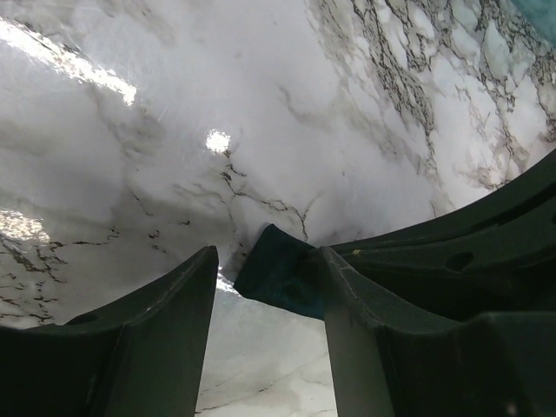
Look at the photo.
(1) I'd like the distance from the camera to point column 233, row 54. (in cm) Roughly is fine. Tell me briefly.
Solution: Seen from the camera, point column 233, row 54 lies at a depth of 14 centimeters.
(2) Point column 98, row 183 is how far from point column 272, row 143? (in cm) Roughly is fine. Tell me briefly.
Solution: A string stretched from point column 272, row 143 to point column 98, row 183 would measure 7 centimeters.
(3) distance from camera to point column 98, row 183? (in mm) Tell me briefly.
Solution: The estimated depth of point column 98, row 183 from the camera is 127 millimeters.
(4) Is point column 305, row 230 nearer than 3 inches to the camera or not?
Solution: no
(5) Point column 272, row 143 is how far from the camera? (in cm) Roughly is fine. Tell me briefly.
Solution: The range from the camera to point column 272, row 143 is 16 centimeters.
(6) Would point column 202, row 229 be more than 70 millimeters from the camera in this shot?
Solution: yes
